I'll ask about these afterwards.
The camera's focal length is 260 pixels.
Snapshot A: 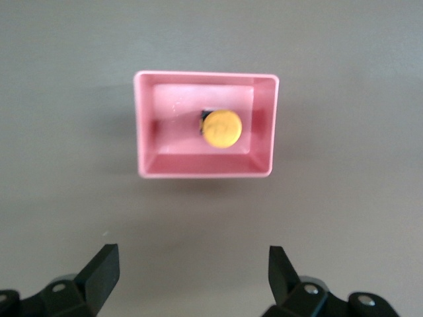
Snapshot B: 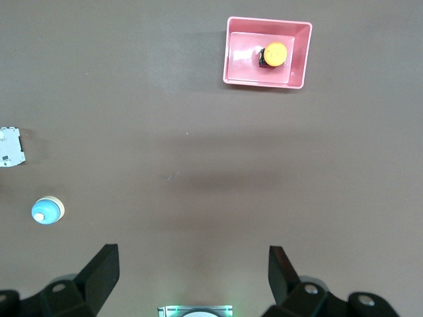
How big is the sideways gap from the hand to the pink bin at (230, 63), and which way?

2.0 in to the right.

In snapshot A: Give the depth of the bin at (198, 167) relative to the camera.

I'd say 12.0 in.

